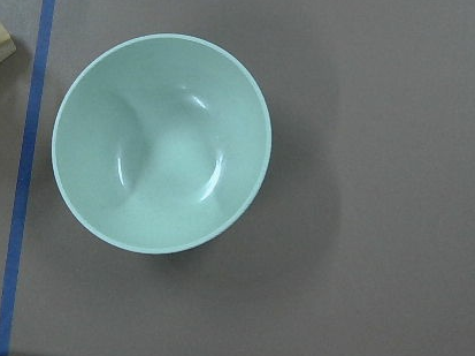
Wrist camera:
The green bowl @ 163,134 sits 370 mm from the camera.
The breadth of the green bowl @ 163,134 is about 133 mm.
